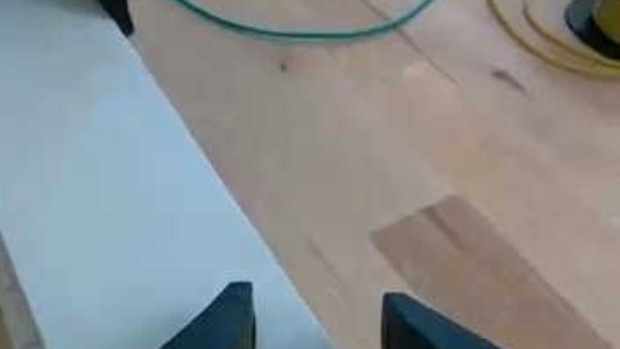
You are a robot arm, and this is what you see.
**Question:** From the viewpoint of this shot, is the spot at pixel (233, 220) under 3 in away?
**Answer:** nope

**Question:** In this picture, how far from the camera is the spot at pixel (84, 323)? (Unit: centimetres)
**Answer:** 9.9 cm

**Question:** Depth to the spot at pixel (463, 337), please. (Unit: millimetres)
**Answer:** 84 mm

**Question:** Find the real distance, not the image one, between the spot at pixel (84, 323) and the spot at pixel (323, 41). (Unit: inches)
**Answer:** 7.6 in

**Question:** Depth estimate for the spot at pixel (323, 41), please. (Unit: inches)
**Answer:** 10.4 in

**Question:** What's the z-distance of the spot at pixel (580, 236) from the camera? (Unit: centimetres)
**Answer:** 21.1 cm

